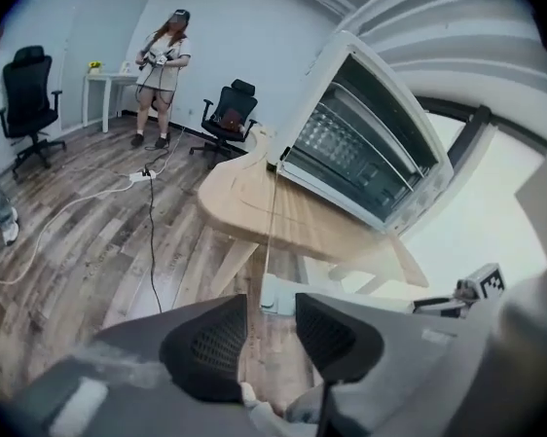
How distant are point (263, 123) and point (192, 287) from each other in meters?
2.21

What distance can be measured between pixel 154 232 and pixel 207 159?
1241mm

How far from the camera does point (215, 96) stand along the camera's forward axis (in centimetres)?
164.5

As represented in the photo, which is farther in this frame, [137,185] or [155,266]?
[137,185]

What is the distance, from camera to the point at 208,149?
5.539ft

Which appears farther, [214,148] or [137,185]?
[214,148]

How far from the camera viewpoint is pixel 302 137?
1.383ft

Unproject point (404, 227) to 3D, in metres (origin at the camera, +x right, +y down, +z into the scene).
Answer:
(0.366, 0.024, 0.334)

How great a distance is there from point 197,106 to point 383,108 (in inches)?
97.64

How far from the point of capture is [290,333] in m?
0.73

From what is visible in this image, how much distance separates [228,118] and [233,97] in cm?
46.8

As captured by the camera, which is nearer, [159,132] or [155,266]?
[155,266]

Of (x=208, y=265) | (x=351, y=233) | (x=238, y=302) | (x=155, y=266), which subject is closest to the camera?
(x=238, y=302)

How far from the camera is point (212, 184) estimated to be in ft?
0.52

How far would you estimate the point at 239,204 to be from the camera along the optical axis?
152mm

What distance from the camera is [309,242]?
162 mm

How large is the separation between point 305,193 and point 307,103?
0.15 m

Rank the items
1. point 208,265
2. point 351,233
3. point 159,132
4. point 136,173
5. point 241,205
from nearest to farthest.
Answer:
point 241,205 < point 351,233 < point 208,265 < point 136,173 < point 159,132

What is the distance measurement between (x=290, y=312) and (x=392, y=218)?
0.38 metres

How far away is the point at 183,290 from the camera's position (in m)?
0.63

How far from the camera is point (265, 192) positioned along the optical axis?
0.660 ft

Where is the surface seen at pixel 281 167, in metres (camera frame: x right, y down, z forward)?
(0.014, -0.087, 0.243)

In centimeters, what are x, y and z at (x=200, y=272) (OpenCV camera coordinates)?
(-41.0, 30.1, 74.1)
